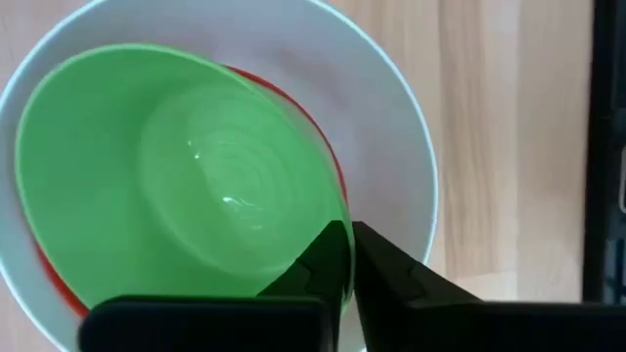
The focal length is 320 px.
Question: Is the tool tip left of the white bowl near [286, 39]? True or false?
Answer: false

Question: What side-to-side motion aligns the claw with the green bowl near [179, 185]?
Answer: Something like 7.5cm left.

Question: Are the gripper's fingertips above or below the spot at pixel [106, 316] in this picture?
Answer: In the picture, the gripper's fingertips are above the spot at pixel [106, 316].

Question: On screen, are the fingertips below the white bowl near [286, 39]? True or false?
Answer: True.

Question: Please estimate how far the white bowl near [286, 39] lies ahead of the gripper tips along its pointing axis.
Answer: Close to 7.8cm.

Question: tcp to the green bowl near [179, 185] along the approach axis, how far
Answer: The green bowl near [179, 185] is 4.3cm ahead.

